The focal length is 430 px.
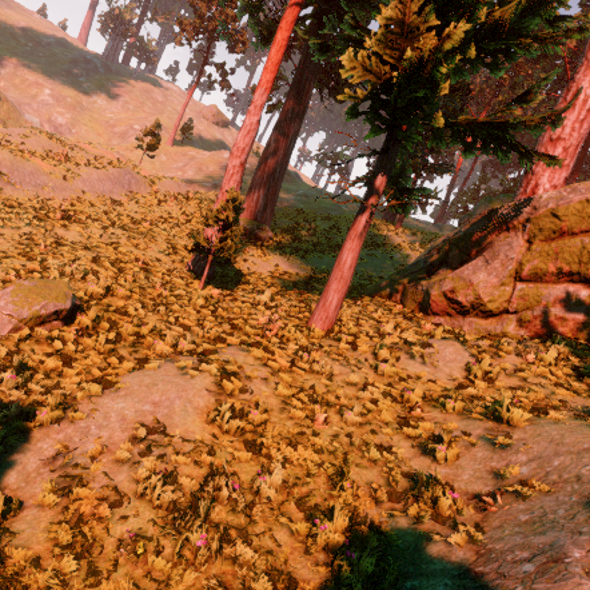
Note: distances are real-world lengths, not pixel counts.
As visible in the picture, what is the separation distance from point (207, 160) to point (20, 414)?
151ft

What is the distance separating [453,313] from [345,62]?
8762 millimetres

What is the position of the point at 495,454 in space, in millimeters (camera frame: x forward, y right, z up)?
(6475, 2975, -2346)

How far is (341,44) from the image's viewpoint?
14.4m

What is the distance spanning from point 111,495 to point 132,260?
11.1 meters

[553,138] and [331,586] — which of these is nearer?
[331,586]

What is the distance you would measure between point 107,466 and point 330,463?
127 inches

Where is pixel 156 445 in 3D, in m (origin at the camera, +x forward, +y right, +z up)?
(6.36, -2.03, -2.18)

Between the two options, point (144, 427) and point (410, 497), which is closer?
point (410, 497)

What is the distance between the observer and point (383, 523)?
5.52 metres

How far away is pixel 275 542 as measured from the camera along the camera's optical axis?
5275 millimetres

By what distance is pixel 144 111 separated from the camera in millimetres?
60768

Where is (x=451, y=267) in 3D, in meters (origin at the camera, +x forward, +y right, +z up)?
(15.70, 5.76, 1.04)

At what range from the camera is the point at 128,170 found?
25327mm

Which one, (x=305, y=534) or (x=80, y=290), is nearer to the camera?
(x=305, y=534)

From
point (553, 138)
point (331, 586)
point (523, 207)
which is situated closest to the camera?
point (331, 586)

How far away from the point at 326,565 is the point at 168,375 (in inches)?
174

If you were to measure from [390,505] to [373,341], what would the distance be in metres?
6.56

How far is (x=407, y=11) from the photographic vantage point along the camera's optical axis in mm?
9149

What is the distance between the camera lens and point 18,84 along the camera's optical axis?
49.1 meters

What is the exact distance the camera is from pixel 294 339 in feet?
35.4

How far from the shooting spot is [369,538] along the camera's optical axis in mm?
5232

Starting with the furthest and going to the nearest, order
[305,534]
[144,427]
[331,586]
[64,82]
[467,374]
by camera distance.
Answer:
[64,82]
[467,374]
[144,427]
[305,534]
[331,586]
